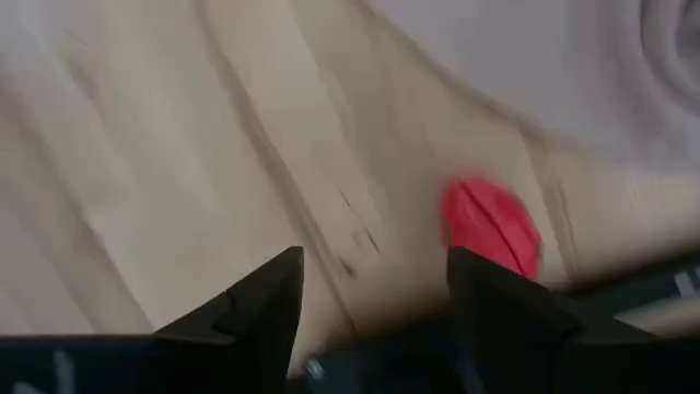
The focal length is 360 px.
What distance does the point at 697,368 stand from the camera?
0.039 m

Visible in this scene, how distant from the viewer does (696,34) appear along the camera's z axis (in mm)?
176

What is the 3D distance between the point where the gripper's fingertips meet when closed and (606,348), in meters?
0.065

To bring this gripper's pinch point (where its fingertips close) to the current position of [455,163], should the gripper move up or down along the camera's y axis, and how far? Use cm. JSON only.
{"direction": "up", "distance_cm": 4.1}

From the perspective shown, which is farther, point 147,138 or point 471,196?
point 147,138

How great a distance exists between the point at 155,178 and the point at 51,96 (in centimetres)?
8.3

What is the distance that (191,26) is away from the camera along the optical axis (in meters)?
0.216

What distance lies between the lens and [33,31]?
0.219m

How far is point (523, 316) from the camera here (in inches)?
2.68

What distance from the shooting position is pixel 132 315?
272 millimetres

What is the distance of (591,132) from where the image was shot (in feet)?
0.684

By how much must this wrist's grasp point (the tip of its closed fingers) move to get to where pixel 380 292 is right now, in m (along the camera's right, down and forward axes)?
(0.011, 0.044, 0.130)

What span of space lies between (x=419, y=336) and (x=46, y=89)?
29.5 cm

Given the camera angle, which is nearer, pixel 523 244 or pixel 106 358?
pixel 106 358

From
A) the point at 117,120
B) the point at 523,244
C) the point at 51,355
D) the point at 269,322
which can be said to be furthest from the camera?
the point at 117,120

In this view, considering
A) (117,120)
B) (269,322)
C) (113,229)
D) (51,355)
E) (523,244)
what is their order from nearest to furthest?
(51,355)
(269,322)
(523,244)
(117,120)
(113,229)

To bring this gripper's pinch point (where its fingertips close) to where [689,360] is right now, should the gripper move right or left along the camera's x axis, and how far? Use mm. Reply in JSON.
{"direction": "right", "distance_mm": 27}

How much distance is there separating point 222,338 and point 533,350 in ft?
0.182

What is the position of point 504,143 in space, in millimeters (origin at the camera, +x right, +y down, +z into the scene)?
(93, -33, 207)

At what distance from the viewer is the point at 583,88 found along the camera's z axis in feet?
0.668

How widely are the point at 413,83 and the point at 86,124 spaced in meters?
0.217

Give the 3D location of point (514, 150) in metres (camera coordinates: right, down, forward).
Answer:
(0.099, -0.030, 0.208)

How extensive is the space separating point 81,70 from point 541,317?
28.2 cm

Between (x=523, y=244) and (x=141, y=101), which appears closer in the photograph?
(x=523, y=244)

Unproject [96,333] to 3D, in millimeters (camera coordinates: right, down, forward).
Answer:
(-199, 105, 276)

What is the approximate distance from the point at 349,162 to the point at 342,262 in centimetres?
6.6

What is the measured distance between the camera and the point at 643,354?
44 millimetres
